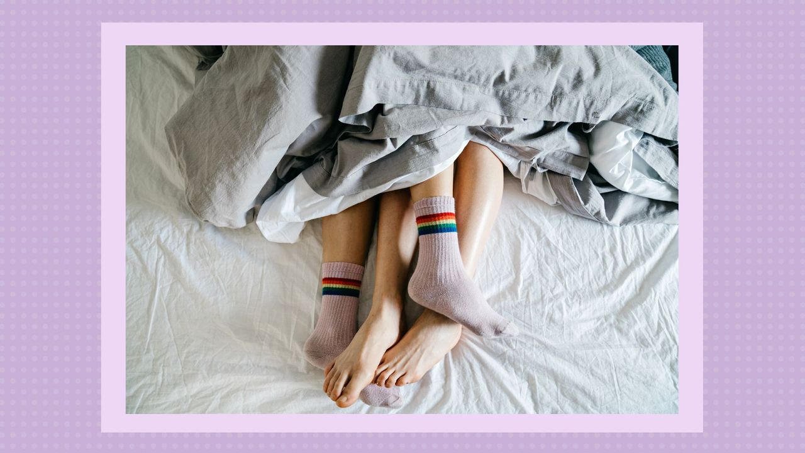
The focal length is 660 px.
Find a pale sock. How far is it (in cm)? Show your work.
Position in the image: (343, 326)
Endpoints: (324, 263), (365, 403)
Size in pixels = √((365 - 324)² + (403 - 263)²) = 146 px
Real size ≈ 27.0 cm
Depth = focal length × real size / size in pixels = 660 × 27.0 / 146 = 122.1 cm
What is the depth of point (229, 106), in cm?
118.2
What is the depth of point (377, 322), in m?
1.204
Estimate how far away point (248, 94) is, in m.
1.145
